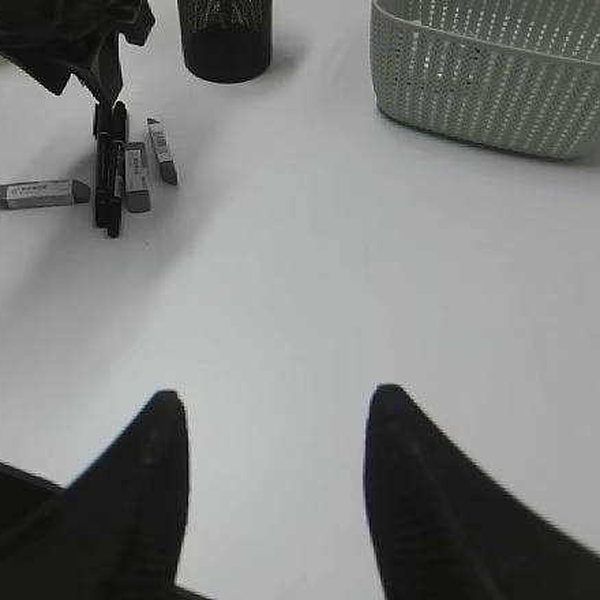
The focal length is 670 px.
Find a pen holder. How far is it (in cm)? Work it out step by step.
Pixel: (224, 33)
Opposite edges: (182, 42), (272, 42)
Apparent span = 272 - 182 = 90 px
Real span ~ 7.3 cm
Distance = focal length * real span / apparent span = 670 * 7.3 / 90 = 54.3 cm
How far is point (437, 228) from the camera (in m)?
0.457
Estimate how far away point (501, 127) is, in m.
0.488
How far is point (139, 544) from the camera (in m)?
0.083
